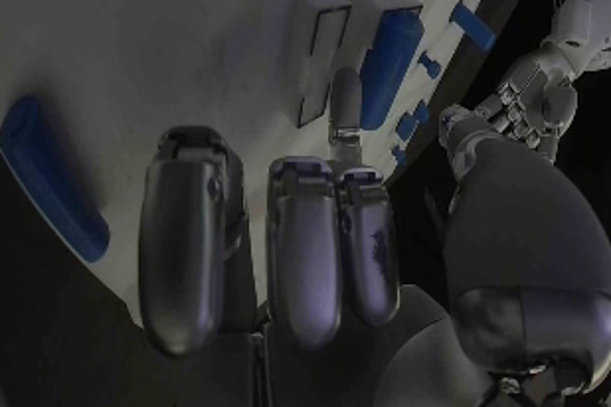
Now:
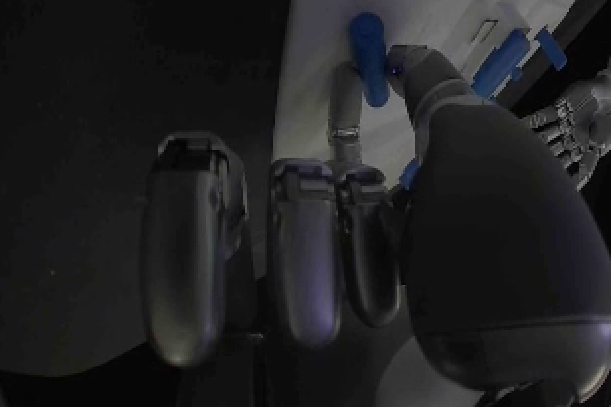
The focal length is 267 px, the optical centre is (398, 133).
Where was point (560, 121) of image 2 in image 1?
[507, 108]
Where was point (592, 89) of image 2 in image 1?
[537, 62]
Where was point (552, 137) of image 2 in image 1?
[502, 128]
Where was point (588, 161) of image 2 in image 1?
[547, 146]
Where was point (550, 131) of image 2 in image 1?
[498, 122]
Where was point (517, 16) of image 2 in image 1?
[403, 0]
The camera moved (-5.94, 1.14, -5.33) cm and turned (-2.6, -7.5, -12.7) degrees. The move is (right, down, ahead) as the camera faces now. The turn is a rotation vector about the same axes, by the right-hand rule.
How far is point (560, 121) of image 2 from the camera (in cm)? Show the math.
Same point in image 1: (507, 108)
Lens distortion: too large to triangulate
Estimated depth ~ 37.9 cm
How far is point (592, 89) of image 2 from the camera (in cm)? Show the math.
Same point in image 1: (537, 62)
Lens distortion: too large to triangulate
Estimated depth ~ 35.8 cm
